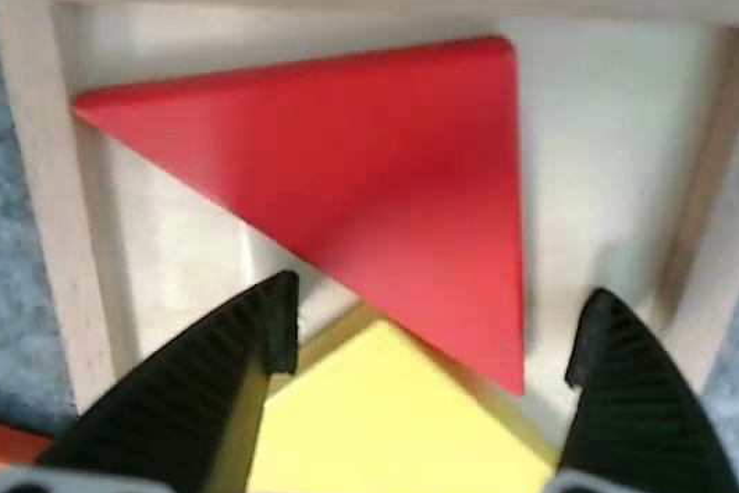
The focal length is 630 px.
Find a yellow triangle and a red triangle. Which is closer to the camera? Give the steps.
Yellow triangle: pixel (375, 424), depth ≈ 12.5 cm
Red triangle: pixel (372, 162), depth ≈ 10.1 cm
Compare the depths: 10.1 < 12.5
Closer: red triangle
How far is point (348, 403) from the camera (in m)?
0.122
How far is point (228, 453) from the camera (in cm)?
8.8
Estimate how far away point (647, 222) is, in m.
0.111
